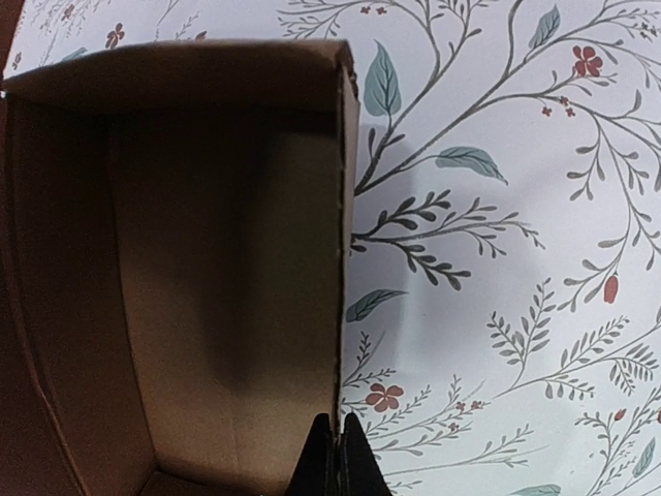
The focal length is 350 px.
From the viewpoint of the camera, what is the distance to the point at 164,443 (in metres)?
0.140

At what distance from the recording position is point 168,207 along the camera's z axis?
0.125 m

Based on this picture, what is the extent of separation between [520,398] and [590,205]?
0.266ft

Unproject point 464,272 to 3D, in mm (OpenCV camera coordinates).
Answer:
(48, 10, 122)

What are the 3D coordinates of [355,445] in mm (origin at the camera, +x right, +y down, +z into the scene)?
(6, 47, 73)

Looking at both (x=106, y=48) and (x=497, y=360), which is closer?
(x=497, y=360)

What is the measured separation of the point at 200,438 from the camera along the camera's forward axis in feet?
0.457

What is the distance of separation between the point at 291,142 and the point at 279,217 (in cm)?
2.6

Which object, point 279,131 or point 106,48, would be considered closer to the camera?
point 279,131

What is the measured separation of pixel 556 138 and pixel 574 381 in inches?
3.84

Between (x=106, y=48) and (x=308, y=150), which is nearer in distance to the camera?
(x=308, y=150)

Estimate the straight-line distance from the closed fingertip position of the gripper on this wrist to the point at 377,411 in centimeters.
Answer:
4.4

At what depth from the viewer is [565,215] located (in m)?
0.113

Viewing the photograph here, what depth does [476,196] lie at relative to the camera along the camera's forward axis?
12.0 cm

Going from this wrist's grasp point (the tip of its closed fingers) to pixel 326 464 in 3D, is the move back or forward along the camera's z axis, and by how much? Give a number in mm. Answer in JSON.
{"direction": "back", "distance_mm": 26}

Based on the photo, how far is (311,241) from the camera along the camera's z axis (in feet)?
0.385

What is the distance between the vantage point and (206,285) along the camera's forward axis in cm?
12.7

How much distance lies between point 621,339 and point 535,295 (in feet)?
0.159

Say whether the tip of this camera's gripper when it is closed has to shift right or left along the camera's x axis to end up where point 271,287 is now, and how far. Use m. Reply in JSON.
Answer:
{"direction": "left", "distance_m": 0.023}

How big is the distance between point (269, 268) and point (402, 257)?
0.158 ft

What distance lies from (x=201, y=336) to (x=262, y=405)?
0.037 m

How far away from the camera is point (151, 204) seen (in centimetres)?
12.5

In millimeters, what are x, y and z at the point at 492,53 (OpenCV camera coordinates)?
(63, -76, 115)

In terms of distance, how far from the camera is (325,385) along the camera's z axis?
0.125 m

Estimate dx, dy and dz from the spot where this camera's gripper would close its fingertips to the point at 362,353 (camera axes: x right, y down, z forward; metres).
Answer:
(0.010, -0.011, 0.038)
